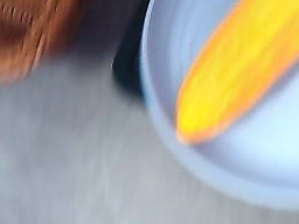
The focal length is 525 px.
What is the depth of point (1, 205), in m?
0.392
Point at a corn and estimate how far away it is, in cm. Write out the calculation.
Pixel: (270, 24)
Endpoints: (234, 8), (298, 61)
Size in the image = √((298 - 234)² + (61 - 8)²) = 83 px
True size ≈ 4.6 cm
Depth = focal length · true size / size in the image = 525 · 4.6 / 83 = 29.1 cm
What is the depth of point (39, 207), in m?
0.379
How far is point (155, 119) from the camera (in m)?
0.349
